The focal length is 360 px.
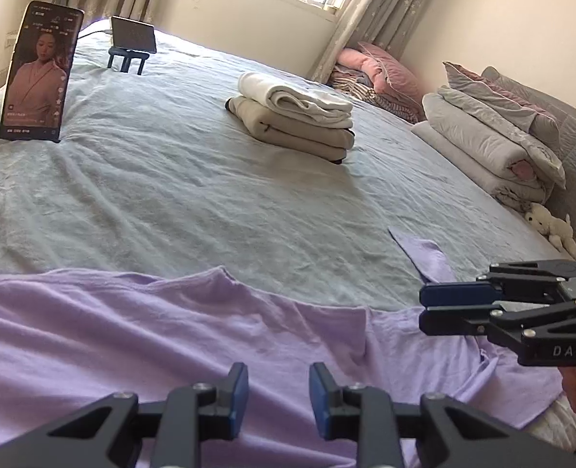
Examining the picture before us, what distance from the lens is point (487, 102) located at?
144.3 centimetres

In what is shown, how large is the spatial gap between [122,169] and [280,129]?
313 millimetres

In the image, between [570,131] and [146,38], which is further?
[570,131]

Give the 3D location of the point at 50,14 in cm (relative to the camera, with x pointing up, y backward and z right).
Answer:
(26.4, -29.0, -26.2)

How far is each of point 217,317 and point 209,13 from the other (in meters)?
2.626

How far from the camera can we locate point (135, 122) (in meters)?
0.437

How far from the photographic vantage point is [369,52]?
2.391m

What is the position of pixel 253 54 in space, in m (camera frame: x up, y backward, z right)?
(1.360, -2.493, -0.248)

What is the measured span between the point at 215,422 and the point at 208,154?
0.400 m

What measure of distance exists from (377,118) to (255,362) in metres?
1.466

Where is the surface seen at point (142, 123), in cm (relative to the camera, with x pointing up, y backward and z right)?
(15.3, -44.2, -19.1)

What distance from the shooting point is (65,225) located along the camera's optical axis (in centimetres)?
22.7

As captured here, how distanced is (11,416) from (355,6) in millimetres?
2992

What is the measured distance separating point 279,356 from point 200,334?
51 millimetres

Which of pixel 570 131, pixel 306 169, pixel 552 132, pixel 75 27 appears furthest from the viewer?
pixel 570 131

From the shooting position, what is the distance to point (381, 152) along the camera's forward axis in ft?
2.980

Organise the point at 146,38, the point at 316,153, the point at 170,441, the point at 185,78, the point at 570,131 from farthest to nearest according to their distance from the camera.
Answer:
the point at 570,131 → the point at 185,78 → the point at 146,38 → the point at 316,153 → the point at 170,441

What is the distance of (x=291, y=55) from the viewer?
8.459 ft

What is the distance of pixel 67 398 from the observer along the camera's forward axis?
0.117m

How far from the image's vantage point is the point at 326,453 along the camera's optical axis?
157 millimetres

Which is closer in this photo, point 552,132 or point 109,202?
point 109,202

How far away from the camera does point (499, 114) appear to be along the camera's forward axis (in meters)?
1.390

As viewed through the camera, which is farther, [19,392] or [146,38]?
[146,38]
